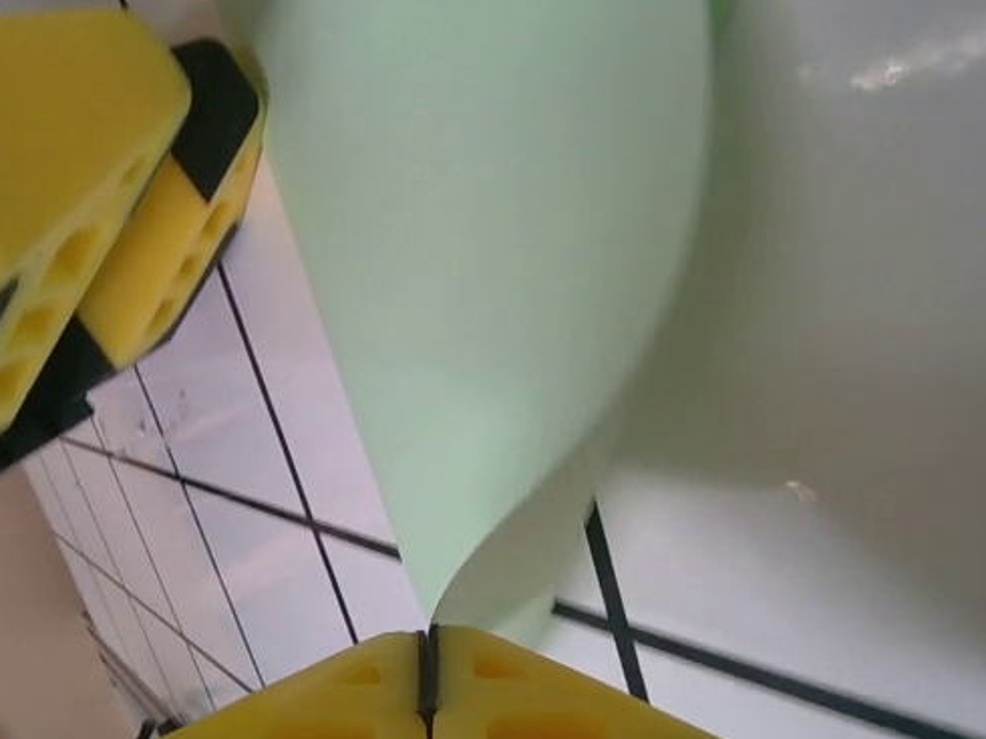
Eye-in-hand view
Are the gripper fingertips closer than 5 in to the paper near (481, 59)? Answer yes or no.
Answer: Yes.
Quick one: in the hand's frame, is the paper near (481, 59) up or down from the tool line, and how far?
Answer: Up by 2.5 in.
